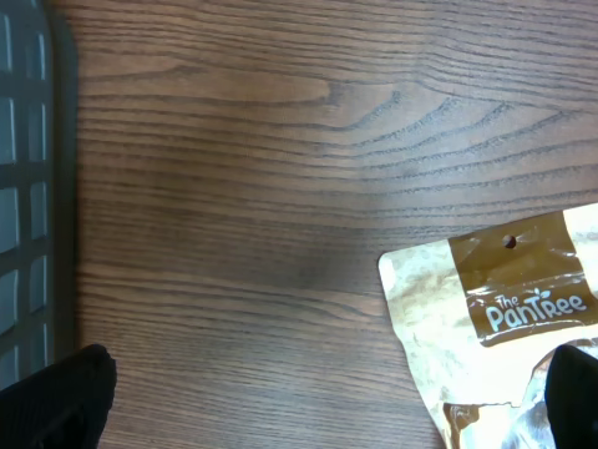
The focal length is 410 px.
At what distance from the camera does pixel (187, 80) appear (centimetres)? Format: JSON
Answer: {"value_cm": 23}
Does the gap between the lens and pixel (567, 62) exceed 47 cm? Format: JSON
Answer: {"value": false}
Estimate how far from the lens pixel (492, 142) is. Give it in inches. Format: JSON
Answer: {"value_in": 9}
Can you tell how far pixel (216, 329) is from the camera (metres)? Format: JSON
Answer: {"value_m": 0.26}
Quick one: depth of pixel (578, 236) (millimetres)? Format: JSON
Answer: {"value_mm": 233}
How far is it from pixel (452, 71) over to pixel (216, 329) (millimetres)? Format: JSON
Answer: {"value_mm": 210}
